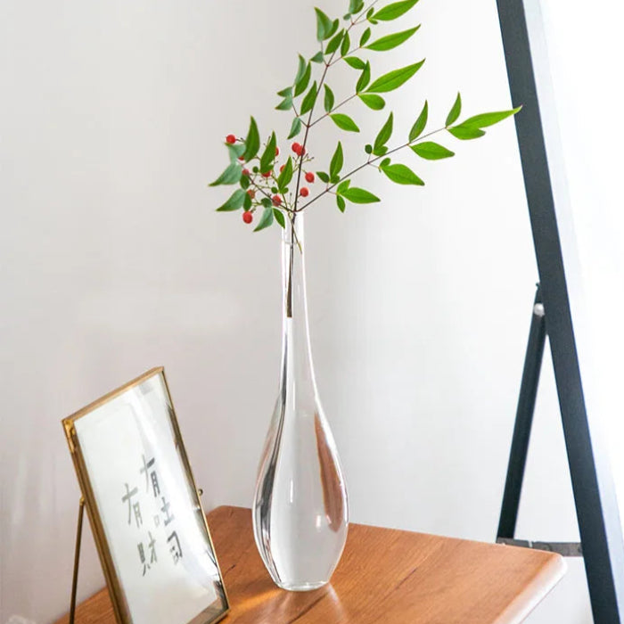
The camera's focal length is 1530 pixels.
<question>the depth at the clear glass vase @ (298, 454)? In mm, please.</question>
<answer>1202 millimetres</answer>
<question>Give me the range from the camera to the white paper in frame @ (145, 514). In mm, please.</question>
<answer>1118 millimetres</answer>
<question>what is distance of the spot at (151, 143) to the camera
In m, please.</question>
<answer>1.308 metres</answer>
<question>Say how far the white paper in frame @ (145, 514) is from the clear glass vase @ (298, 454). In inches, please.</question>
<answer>5.6 inches</answer>
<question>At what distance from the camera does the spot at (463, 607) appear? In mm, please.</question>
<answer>1175 millimetres</answer>
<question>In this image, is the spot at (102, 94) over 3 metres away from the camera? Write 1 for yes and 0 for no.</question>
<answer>0</answer>
